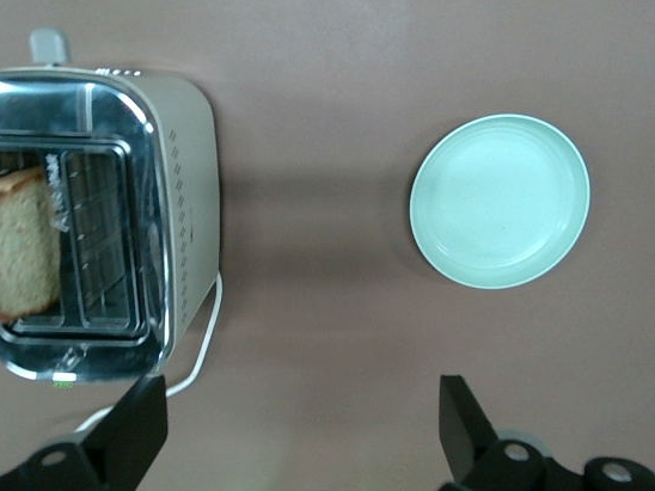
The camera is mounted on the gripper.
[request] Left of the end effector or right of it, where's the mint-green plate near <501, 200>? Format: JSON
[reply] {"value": "right"}
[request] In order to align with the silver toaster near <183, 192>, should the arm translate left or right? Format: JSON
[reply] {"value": "left"}
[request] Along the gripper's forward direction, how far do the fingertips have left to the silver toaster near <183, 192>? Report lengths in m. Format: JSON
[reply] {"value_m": 0.228}
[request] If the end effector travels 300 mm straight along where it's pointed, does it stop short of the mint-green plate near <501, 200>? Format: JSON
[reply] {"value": true}
